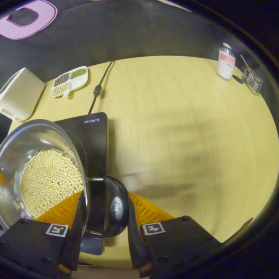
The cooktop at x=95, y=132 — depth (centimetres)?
Its depth is about 22.0 centimeters.
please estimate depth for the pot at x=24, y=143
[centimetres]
Roughly 18.5 centimeters.
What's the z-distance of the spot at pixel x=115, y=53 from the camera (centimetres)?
It's 37.7 centimeters away.
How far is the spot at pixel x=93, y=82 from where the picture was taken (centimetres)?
Looks like 36.8 centimeters.
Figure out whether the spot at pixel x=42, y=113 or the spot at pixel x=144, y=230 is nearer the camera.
Closer: the spot at pixel x=144, y=230
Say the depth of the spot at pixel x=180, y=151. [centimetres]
Depth: 25.7 centimeters.
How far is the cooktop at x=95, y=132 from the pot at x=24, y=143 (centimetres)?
About 17.3 centimeters.
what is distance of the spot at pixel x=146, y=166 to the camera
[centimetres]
It's roughly 25.1 centimeters from the lens.
